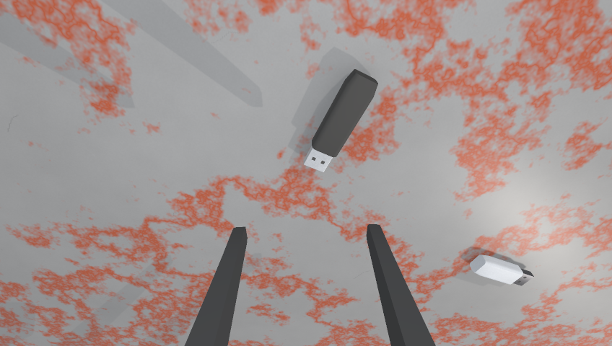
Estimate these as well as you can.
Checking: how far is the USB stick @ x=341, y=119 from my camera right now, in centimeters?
13.9 cm.
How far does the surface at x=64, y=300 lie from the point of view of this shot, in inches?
9.4 in.
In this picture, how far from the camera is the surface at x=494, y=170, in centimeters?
16.8 cm.
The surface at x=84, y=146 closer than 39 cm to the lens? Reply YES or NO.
YES.
